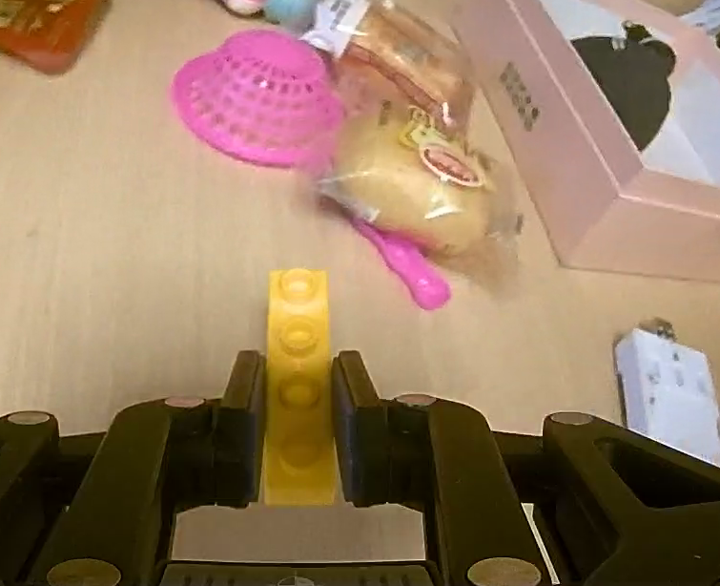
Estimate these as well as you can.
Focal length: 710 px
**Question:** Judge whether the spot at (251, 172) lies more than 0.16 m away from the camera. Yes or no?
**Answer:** Yes

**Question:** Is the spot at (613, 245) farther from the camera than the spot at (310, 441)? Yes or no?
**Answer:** Yes

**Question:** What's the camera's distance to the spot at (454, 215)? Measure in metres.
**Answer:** 0.273 m

